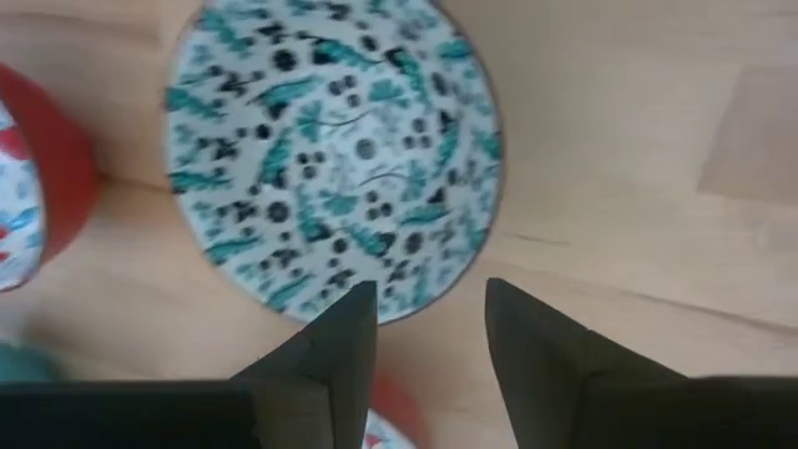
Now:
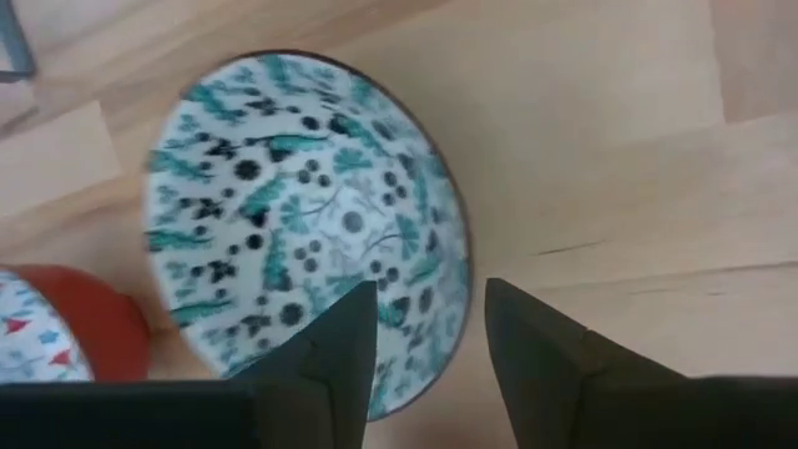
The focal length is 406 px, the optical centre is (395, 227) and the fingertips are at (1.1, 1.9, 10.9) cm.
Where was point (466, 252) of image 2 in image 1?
[487, 225]
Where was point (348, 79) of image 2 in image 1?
[448, 34]
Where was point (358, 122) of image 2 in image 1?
[417, 65]
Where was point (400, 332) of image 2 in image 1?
[380, 262]
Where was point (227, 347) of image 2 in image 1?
[214, 225]
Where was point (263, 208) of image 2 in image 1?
[283, 103]
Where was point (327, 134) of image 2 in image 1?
[379, 59]
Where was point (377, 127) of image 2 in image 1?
[436, 79]
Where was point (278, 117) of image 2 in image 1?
[340, 25]
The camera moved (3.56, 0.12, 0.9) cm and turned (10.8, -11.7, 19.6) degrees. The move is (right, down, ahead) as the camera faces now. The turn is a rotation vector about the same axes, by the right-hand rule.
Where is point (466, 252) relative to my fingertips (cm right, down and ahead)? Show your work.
Match in image 1: (487, 225)
Lens distortion: small
Corrected for the turn = (487, 225) rotated by (-10.8, 11.7, -19.6) degrees = (587, 255)
Shift in x = 587 - 466 = 121 px
Pixels from centre = 587 - 395 = 192 px
Depth = (focal length * move right - pixels from centre * move ahead) / shift = (406 * 3.56 - 192 * 0.9) / 121 = (1445.36 - 172.8) / 121 = 1272.56 / 121 = 10.5 cm
Right of the camera = (x - centre x) * depth / focal length = (466 - 395) * 10.5 / 406 = 1.8 cm
Down from the camera = (y - centre y) * depth / focal length = (252 - 227) * 10.5 / 406 = 0.6 cm
Offset = (right, down, depth) - fingertips = (1.8, 0.6, 10.5) - (1.1, 1.9, 10.9) = (0.7, -1.3, -0.4) cm
Would the fingertips close on that exact spot? maybe
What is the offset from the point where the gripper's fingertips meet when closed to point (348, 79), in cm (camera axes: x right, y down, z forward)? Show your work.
Match in image 1: (448, 34)
Lens distortion: small
Corrected for the turn = (448, 34) rotated by (-10.8, 11.7, -19.6) degrees = (473, 96)
Shift in x = 473 - 348 = 125 px
Pixels from centre = 473 - 395 = 78 px
Depth = (focal length * move right - pixels from centre * move ahead) / shift = (406 * 3.56 - 78 * 0.9) / 125 = (1445.36 - 70.2) / 125 = 1375.16 / 125 = 11.0 cm
Right of the camera = (x - centre x) * depth / focal length = (348 - 395) * 11.0 / 406 = -1.3 cm
Down from the camera = (y - centre y) * depth / focal length = (79 - 227) * 11.0 / 406 = -4.0 cm
Offset = (right, down, depth) - fingertips = (-1.3, -4.0, 11.0) - (1.1, 1.9, 10.9) = (-2.4, -5.9, 0.1) cm
Would the fingertips close on that exact spot? no
